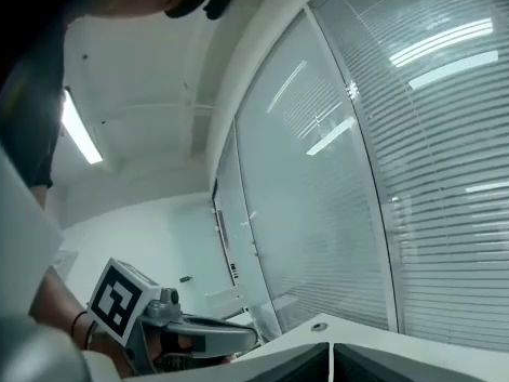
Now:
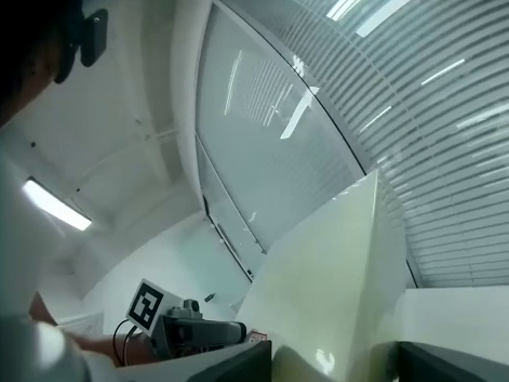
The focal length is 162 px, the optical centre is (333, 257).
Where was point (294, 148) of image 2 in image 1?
[318, 166]
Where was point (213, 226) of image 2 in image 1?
[214, 211]
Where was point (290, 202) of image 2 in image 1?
[299, 213]
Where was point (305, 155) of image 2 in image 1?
[328, 175]
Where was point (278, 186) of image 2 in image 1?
[293, 195]
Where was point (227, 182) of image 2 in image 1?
[243, 174]
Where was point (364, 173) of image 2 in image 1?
[379, 205]
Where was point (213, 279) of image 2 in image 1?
[195, 262]
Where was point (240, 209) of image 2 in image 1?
[247, 204]
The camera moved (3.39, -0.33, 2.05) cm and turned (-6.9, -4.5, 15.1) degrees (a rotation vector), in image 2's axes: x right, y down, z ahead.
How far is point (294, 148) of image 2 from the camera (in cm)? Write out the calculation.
Match in image 1: (318, 166)
Lens distortion: too large to triangulate
Depth ≈ 48.4 cm
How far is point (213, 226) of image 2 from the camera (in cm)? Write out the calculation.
Match in image 1: (214, 211)
Lens distortion: too large to triangulate
Depth ≈ 254.7 cm
